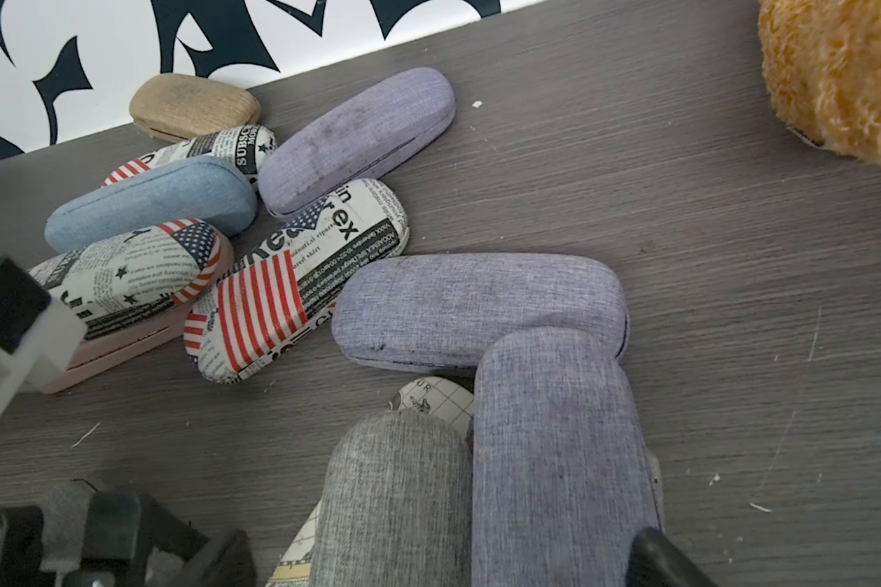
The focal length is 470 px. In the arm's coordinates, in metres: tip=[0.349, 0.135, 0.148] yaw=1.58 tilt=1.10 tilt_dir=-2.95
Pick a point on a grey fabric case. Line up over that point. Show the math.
Grey fabric case: pixel (426, 310)
Going straight down, the gripper lands at: (515, 579)
Offset right in the picture ≈ -0.044 m
Offset up in the picture ≈ 0.113 m
Picture right, in the arm's axes = (cos(yaw), sin(yaw)) = (cos(1.58), sin(1.58)) = (-0.009, 1.000)
Picture up, in the arm's axes = (-sin(yaw), cos(yaw)) = (-1.000, -0.009)
Move = offset right * picture right + offset up * picture up = -0.044 * (-0.009, 1.000) + 0.113 * (-1.000, -0.009) = (-0.113, -0.045) m
Target = tip + move = (0.349, 0.135) + (-0.113, -0.045) = (0.236, 0.090) m
Distance to move = sqrt((-0.113)^2 + (-0.045)^2) = 0.122 m
Lined up to begin with (within 0.02 m)? 0.122 >= 0.02, so no
